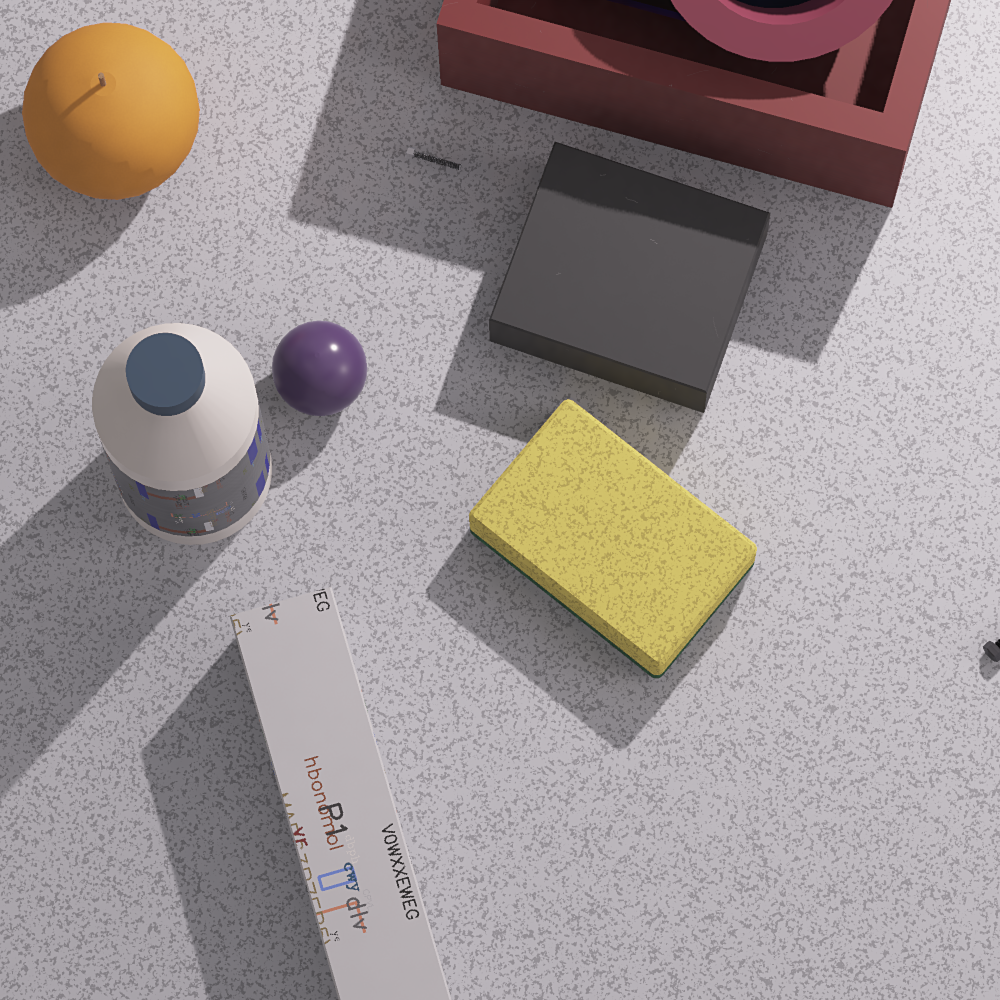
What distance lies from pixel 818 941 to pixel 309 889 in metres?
0.210

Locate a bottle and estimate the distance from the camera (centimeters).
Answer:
[183,433], 174.2 centimeters

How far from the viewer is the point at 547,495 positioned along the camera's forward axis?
1.837 meters

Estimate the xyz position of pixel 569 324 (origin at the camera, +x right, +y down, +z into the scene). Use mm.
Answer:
(29, -73, 1848)

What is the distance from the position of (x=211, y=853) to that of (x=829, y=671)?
26.6 centimetres

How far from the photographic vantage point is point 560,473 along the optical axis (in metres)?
1.839

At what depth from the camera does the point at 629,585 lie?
1827 mm

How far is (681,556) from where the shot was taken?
1.830m

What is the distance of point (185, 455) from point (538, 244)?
7.76 inches

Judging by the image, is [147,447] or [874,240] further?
[874,240]

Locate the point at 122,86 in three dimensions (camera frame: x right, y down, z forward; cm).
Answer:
(-15.6, -17.0, 183.9)

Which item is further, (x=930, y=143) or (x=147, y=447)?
(x=930, y=143)

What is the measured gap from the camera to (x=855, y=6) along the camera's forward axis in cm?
181.1

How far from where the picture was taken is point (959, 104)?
190.4cm

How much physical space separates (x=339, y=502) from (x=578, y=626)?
0.113m

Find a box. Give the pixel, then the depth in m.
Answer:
(629, 277), 1.853 m

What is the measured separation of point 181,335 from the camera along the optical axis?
1.759 metres

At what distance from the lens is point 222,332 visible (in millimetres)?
1883
